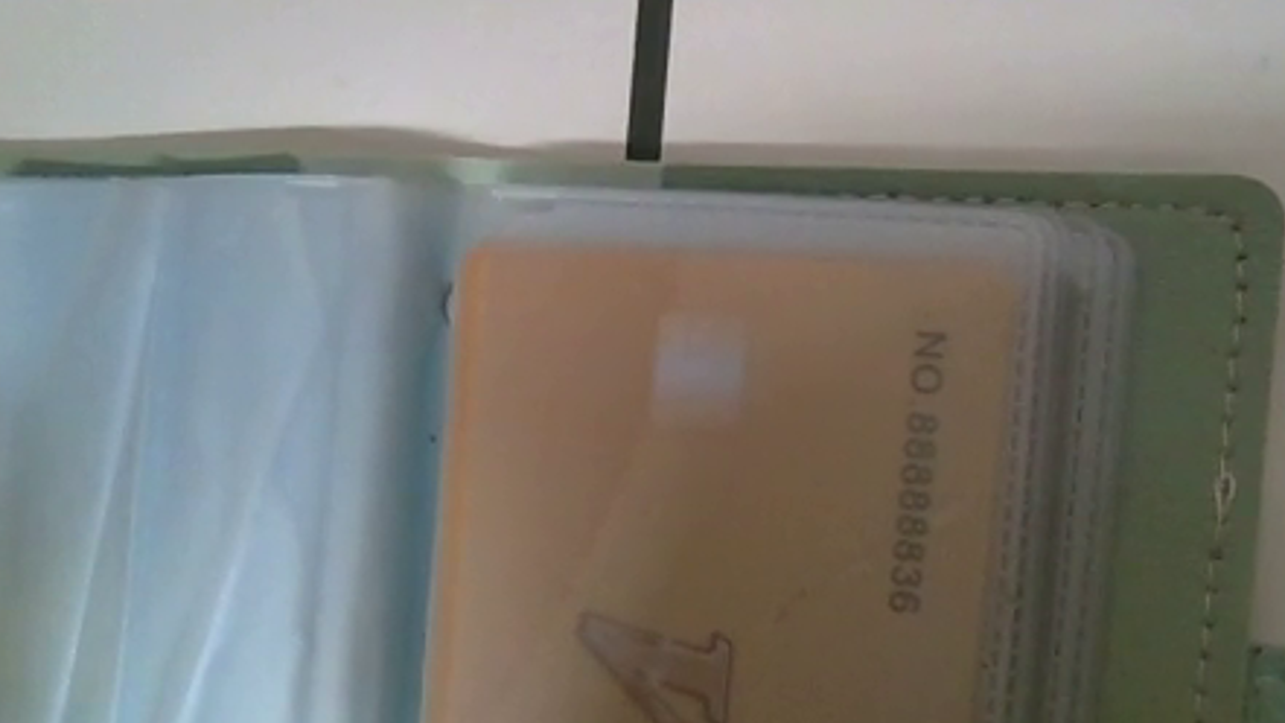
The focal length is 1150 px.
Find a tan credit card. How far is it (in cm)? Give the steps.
Pixel: (724, 459)
Edges: (429, 655), (978, 698)
Apparent span = sqrt((978 - 429)^2 + (698 - 655)^2) = 551 px
Physical span: about 5.4 cm
Distance = focal length * physical span / apparent span = 1150 * 5.4 / 551 = 11.3 cm
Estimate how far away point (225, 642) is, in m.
0.136
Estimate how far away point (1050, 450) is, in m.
0.102
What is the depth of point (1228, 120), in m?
0.107
